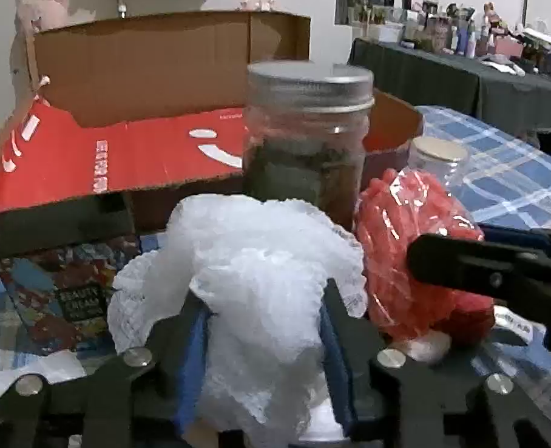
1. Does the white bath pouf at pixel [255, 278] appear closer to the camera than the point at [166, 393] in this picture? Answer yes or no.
no
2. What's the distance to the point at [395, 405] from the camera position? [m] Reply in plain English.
The camera sees the point at [395, 405] at a depth of 0.067 m.
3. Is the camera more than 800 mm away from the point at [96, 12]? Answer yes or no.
yes
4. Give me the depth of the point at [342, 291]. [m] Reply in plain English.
Seen from the camera, the point at [342, 291] lies at a depth of 0.123 m.
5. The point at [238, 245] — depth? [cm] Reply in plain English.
The estimated depth of the point at [238, 245] from the camera is 11.3 cm.
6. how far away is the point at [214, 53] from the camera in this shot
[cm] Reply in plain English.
In this image, the depth of the point at [214, 53] is roughly 44.1 cm.
